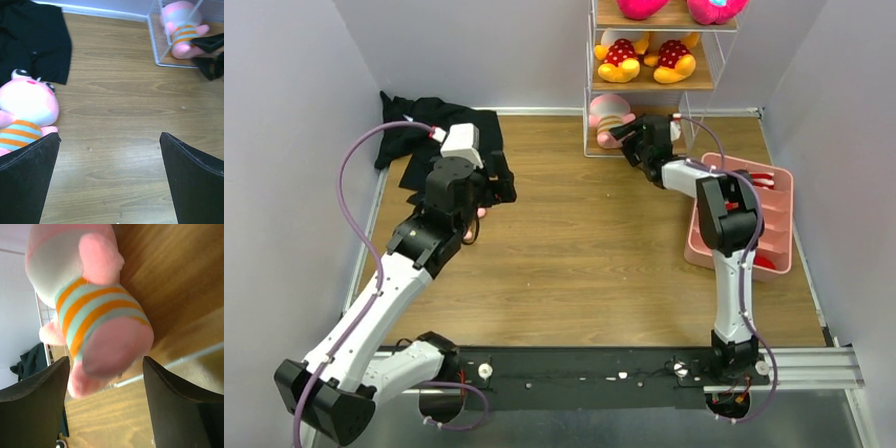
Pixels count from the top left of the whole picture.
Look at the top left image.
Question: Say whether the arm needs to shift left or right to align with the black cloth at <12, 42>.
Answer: left

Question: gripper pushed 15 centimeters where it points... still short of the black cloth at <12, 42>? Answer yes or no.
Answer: yes

